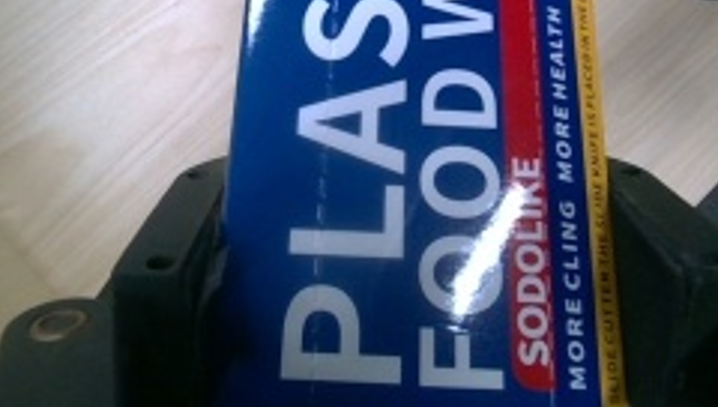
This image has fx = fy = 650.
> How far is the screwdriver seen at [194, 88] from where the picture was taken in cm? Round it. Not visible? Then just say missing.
missing
> Let me know the depth of the box seen at [414, 175]. (in cm) Round it. Not visible? Then just say missing.
Depth: 9 centimetres.
